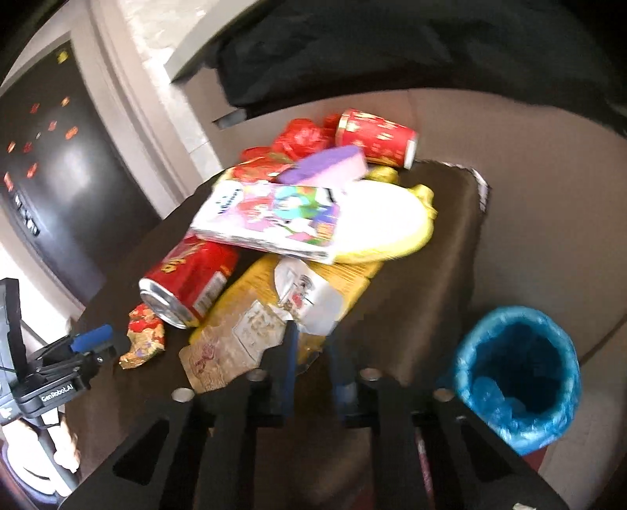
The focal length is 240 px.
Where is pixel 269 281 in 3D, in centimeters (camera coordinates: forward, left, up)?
(18.0, 3.3, -1.3)

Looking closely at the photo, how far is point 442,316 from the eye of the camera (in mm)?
144

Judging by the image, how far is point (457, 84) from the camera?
15.9 cm

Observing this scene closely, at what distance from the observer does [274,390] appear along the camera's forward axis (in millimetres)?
74

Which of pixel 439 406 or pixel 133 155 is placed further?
pixel 133 155

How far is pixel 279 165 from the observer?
0.22 metres

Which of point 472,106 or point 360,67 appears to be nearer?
point 472,106

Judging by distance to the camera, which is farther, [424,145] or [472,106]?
[424,145]

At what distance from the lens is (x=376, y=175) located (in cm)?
24.3

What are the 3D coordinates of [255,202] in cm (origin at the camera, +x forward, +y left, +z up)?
(17.0, 4.2, 4.5)

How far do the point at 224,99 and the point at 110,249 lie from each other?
1756 millimetres

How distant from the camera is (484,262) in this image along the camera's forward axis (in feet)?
0.97

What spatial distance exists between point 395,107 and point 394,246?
7.55 inches

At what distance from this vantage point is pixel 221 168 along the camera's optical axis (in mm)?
564

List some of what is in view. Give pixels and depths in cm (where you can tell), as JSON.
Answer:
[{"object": "clear crinkled snack bag", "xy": [242, 333]}, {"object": "colourful packet", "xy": [274, 219], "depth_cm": 16.1}, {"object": "blue-lined bin", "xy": [517, 373]}, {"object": "yellow bag", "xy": [392, 219], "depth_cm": 17.1}, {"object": "red paper cup", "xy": [376, 135], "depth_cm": 23.3}]

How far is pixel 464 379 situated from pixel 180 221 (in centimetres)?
52.1

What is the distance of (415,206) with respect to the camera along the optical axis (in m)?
0.18

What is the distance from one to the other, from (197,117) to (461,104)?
55.7cm
